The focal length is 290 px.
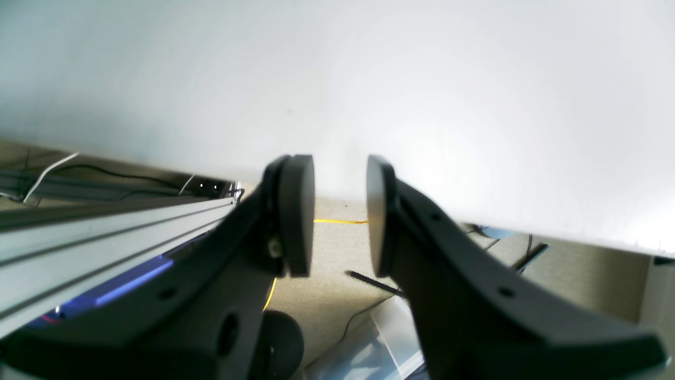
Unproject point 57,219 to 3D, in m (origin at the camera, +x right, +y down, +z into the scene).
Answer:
(-0.202, 0.021, 0.205)

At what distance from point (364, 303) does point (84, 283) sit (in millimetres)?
856

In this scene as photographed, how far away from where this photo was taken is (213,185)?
0.663m

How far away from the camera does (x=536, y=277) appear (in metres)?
1.102

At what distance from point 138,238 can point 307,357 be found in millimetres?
812

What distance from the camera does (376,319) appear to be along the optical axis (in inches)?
36.76

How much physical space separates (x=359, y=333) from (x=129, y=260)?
2.698 ft

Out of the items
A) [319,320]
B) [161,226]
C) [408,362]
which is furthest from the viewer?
[319,320]

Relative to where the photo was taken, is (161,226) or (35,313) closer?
(35,313)

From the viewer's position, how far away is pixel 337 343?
0.960 m

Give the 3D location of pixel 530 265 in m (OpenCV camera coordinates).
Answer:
(0.731, 0.283, 1.095)

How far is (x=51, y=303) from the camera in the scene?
0.651ft

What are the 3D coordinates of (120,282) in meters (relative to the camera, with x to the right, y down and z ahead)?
(-0.200, 0.084, 0.263)

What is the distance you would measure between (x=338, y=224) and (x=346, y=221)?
0.028 meters

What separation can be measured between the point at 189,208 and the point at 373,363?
0.716 m

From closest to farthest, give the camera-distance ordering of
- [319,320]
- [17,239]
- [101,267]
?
1. [17,239]
2. [101,267]
3. [319,320]

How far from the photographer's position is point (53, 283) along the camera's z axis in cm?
20.1

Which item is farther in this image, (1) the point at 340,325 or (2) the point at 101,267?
(1) the point at 340,325

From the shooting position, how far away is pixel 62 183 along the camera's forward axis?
81.6 cm

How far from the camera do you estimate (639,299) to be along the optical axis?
1.206 metres

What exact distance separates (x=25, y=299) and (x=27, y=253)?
2.9 centimetres

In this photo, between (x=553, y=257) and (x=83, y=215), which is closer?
(x=83, y=215)

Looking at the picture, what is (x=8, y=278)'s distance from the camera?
16.5 cm
